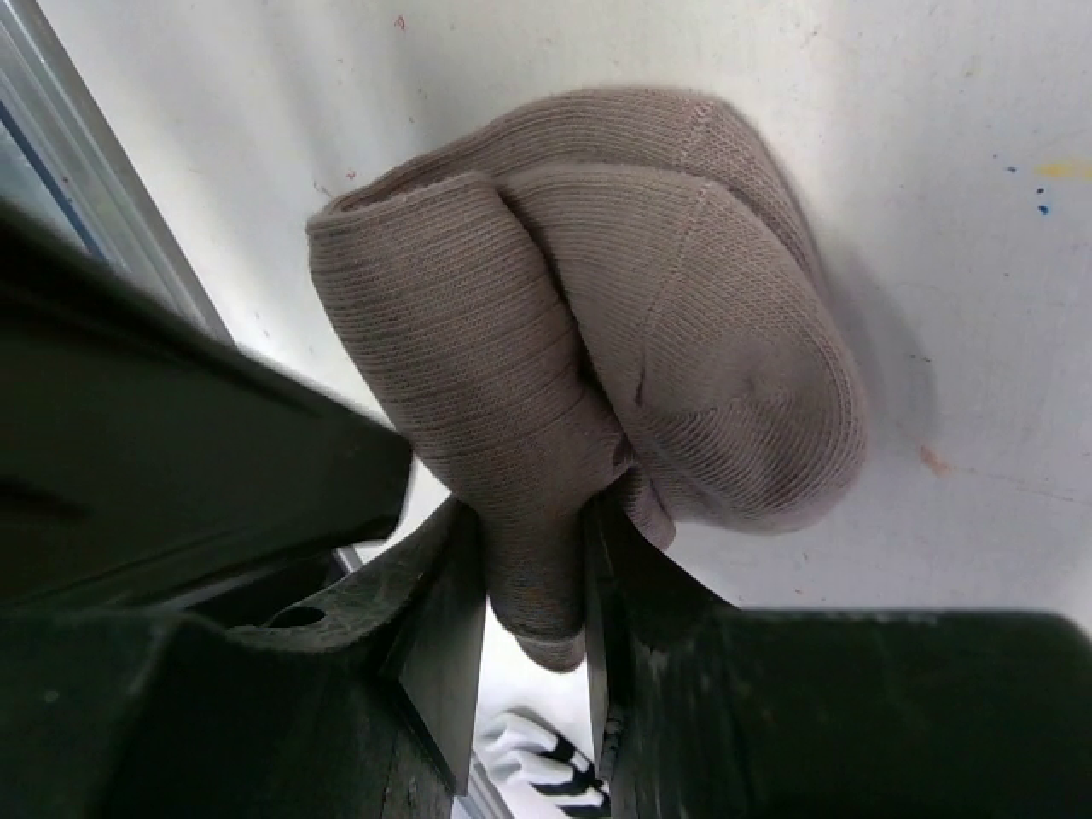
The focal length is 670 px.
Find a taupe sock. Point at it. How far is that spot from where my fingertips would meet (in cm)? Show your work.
Where the fingertips would meet: pixel (535, 489), depth: about 14.9 cm
Taupe sock: pixel (707, 336), depth: about 10.8 cm
Forward = object depth - fingertip depth = 10.8 - 14.9 = -4.1 cm
Right of the fingertips: about 2.9 cm
Down from the fingertips: about -3.0 cm
Straight-line distance = sqrt(forward^2 + right^2 + down^2) = sqrt((-4.1)^2 + 2.9^2 + (-3.0)^2) = 5.8 cm
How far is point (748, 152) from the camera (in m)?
0.09
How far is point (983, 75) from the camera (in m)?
0.07
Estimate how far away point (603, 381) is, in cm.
12.1
